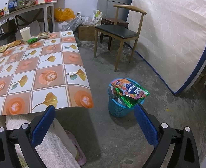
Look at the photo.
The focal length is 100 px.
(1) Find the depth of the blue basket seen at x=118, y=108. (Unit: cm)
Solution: Around 59.0 cm.
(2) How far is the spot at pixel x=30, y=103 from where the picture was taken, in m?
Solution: Maybe 0.191 m.
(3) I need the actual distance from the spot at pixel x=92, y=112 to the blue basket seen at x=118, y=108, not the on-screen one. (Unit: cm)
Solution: Approximately 22.4 cm.
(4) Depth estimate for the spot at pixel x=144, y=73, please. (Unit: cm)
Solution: Close to 114.1 cm.
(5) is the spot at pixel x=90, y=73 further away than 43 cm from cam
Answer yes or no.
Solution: Yes
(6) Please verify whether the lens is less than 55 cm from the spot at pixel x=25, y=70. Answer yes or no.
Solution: Yes
